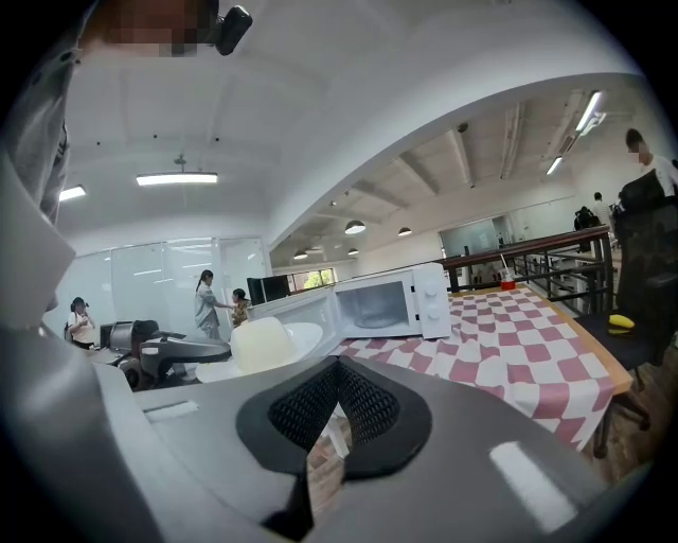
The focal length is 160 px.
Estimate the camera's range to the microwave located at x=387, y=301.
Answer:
About 637 mm.
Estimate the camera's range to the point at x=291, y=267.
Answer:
About 5400 mm.
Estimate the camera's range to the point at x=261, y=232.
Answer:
About 3360 mm.
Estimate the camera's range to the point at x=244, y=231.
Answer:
About 3125 mm.
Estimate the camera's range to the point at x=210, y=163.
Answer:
About 2140 mm.
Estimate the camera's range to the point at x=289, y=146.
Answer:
About 2427 mm.
